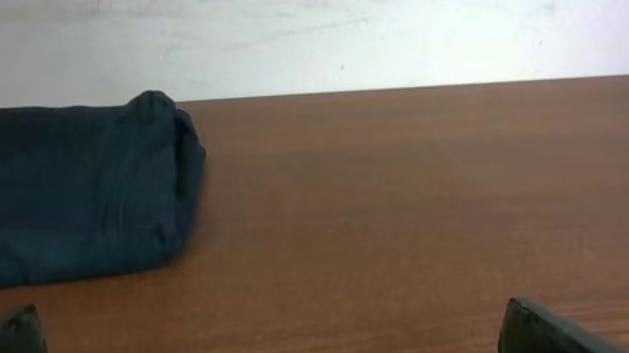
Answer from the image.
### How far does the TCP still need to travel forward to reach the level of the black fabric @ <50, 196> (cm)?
25.0 cm in the pointing direction.

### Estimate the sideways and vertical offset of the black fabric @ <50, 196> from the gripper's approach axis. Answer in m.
Move the gripper 0.179 m left and 0.119 m down.

